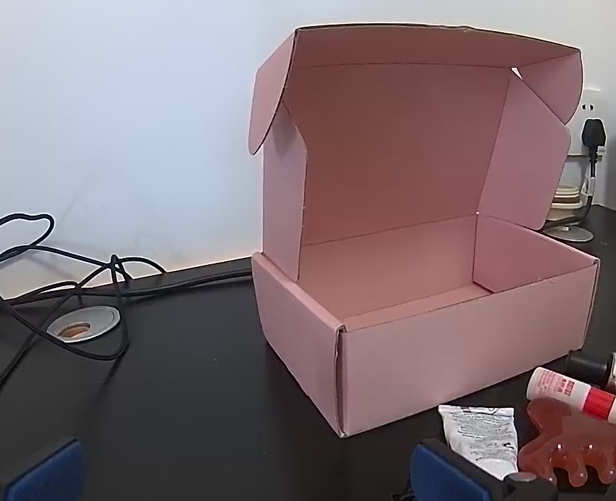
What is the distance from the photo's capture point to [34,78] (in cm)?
39.2

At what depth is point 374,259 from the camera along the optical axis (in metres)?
0.332

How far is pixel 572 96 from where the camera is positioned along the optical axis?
25.8 cm

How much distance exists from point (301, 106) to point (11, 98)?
30.0 centimetres

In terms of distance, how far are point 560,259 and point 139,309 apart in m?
0.306

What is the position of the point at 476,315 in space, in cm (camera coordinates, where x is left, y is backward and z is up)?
(-7.9, -23.0, -2.8)

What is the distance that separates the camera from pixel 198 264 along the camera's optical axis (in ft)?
1.581

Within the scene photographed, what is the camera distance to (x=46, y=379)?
285mm

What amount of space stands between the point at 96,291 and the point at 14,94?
19.7 centimetres

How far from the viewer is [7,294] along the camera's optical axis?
1.390 ft

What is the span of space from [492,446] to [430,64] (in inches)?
7.69

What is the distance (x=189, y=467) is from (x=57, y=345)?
0.576 ft

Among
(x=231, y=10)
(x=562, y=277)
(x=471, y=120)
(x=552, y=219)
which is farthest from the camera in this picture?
(x=552, y=219)

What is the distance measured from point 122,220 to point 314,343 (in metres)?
0.288

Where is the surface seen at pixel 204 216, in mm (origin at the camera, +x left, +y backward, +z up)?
(96, -475, 33)

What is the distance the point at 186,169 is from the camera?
0.458 m

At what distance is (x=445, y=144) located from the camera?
0.306 m

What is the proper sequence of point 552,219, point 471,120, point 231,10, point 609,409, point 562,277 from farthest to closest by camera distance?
point 552,219 → point 231,10 → point 471,120 → point 562,277 → point 609,409

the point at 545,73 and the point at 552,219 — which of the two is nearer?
the point at 545,73

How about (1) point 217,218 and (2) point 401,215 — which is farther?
(1) point 217,218

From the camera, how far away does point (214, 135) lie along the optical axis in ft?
1.509

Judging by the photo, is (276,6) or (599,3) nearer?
(276,6)

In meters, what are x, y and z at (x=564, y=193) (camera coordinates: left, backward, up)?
(-0.292, -0.530, 0.073)
